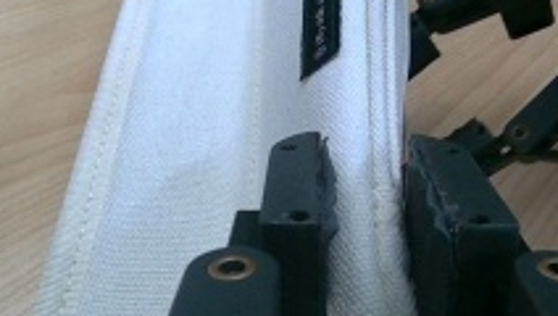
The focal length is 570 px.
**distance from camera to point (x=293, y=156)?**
Roughly 10.6 centimeters.

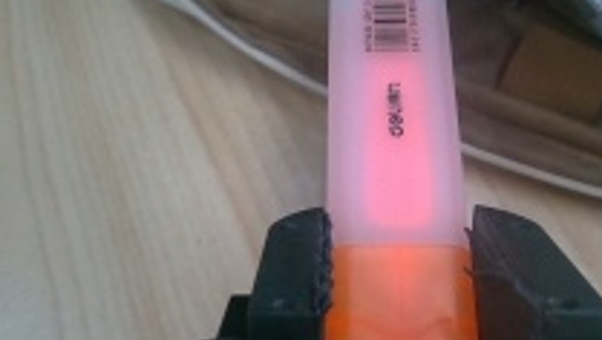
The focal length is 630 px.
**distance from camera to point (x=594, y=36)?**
Roughly 17.7 centimeters.

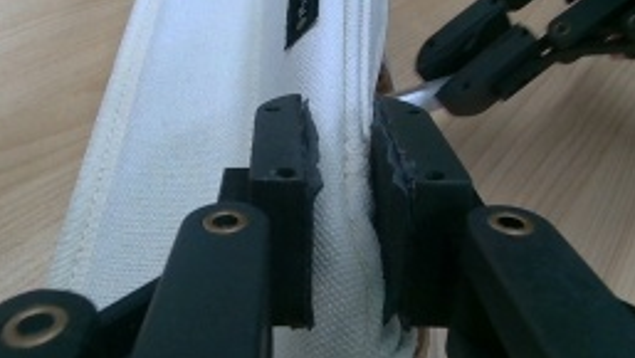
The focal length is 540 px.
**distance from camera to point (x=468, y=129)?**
Roughly 25.5 centimeters.

